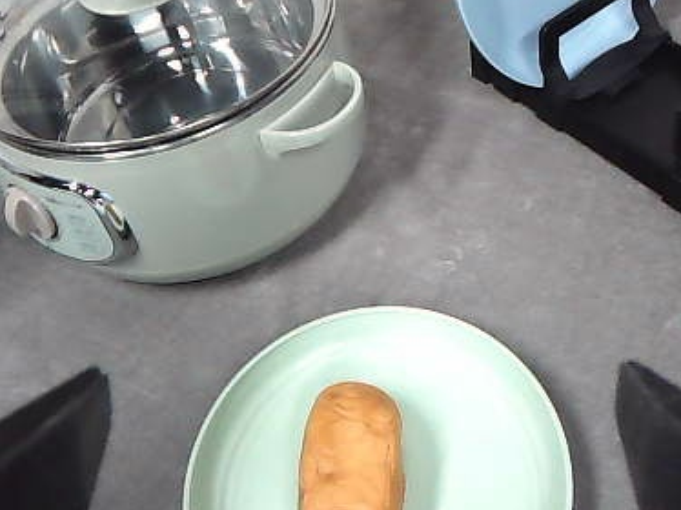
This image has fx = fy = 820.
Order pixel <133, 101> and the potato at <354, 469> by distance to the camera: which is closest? potato at <354, 469>
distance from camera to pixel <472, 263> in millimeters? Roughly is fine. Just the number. 536
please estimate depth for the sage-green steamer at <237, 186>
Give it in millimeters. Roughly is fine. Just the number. 481
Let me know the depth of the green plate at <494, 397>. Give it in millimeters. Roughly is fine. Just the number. 463
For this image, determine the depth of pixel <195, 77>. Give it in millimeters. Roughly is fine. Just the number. 598
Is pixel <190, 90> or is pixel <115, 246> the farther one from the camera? pixel <190, 90>
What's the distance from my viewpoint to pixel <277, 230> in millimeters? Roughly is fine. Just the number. 523
